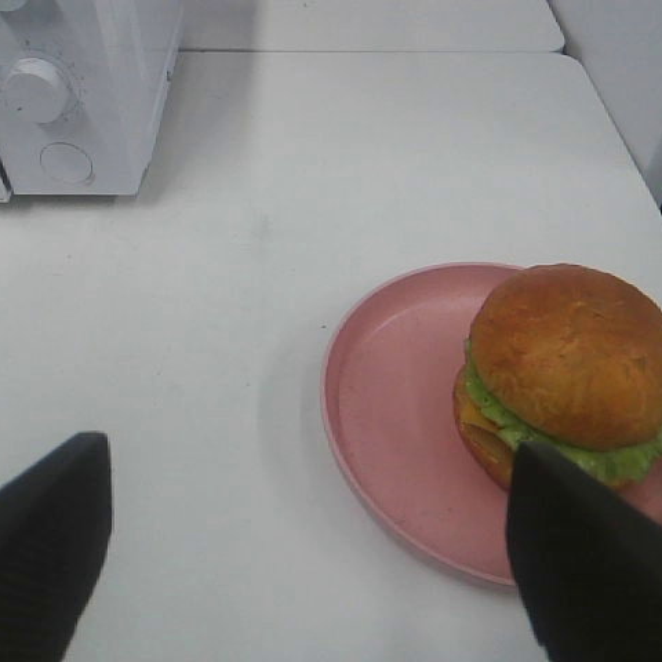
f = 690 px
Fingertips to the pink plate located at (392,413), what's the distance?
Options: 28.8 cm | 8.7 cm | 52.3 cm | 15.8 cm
28.8 cm
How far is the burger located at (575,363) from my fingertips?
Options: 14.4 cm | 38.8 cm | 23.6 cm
23.6 cm
